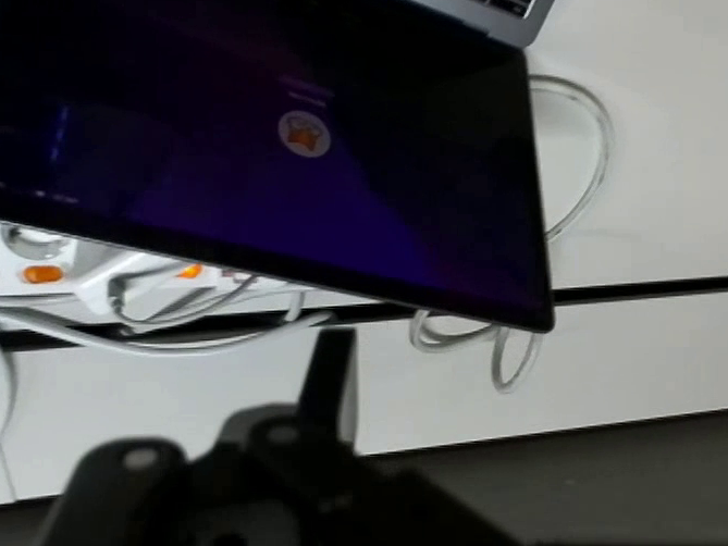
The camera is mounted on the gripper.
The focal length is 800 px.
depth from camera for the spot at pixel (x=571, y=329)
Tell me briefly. Somewhere near 0.698m.
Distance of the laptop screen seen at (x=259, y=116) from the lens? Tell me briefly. Estimated at 0.416m.
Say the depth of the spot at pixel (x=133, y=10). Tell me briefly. The spot at pixel (x=133, y=10) sits about 0.411m away.
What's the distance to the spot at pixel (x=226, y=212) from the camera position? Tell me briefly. The spot at pixel (x=226, y=212) sits about 0.384m away.
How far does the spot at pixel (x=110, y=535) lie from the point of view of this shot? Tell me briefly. 0.095m, roughly.
